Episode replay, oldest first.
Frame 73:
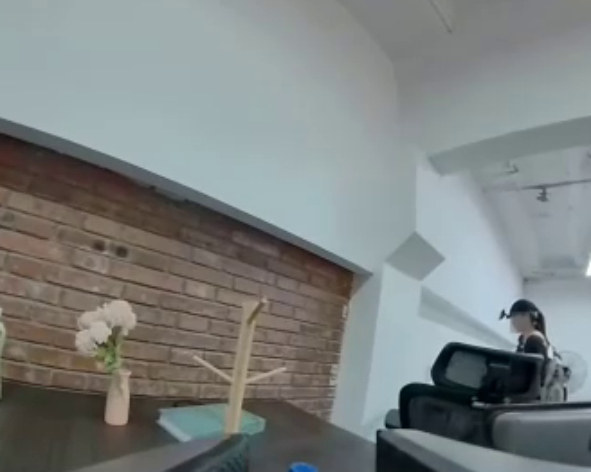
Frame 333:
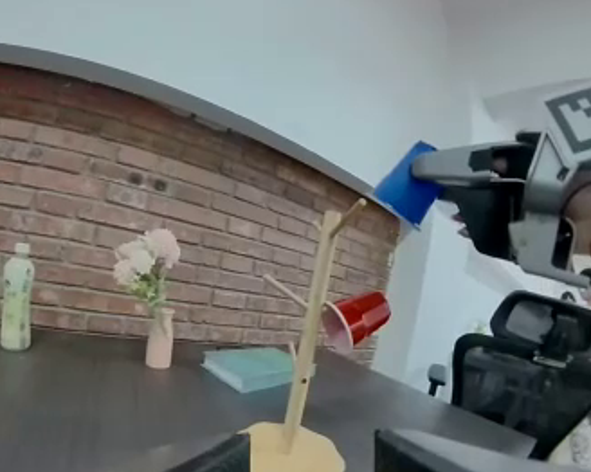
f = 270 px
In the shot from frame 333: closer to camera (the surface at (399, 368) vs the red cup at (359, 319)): red cup at (359, 319)
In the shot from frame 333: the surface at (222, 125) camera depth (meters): 0.83
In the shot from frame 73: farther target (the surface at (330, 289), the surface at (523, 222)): surface at (523, 222)
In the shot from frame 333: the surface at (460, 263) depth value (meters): 1.31
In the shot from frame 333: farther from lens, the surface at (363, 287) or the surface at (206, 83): surface at (363, 287)
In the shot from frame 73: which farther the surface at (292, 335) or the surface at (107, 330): surface at (292, 335)
